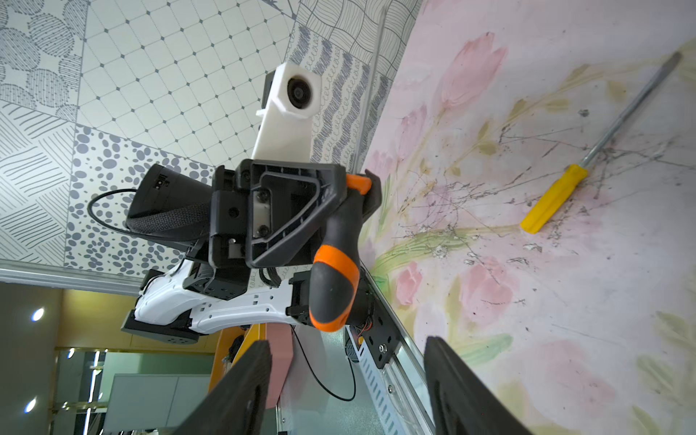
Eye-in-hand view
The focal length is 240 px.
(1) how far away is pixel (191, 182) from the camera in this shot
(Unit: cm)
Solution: 21.7
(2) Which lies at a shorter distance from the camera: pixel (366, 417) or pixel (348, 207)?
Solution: pixel (348, 207)
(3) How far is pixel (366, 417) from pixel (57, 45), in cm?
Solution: 81.4
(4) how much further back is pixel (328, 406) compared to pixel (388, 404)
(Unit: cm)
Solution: 14.2
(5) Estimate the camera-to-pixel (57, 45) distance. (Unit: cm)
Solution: 43.6
